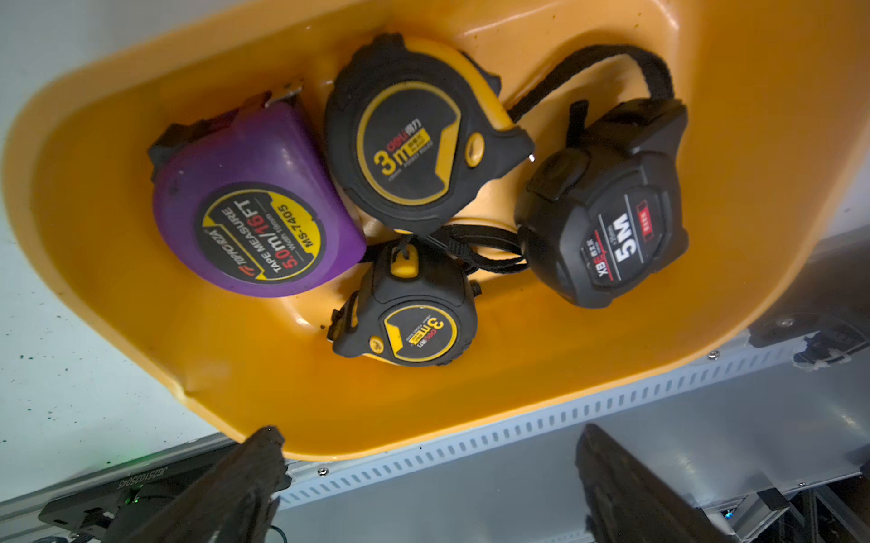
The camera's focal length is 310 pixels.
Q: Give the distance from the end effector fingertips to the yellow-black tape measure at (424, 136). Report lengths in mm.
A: 92 mm
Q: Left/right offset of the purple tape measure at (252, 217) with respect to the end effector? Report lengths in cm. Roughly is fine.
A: left: 6 cm
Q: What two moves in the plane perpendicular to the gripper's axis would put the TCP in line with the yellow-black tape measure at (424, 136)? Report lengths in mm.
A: left: 2 mm / up: 79 mm
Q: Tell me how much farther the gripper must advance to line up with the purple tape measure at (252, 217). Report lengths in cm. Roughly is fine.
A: 4 cm
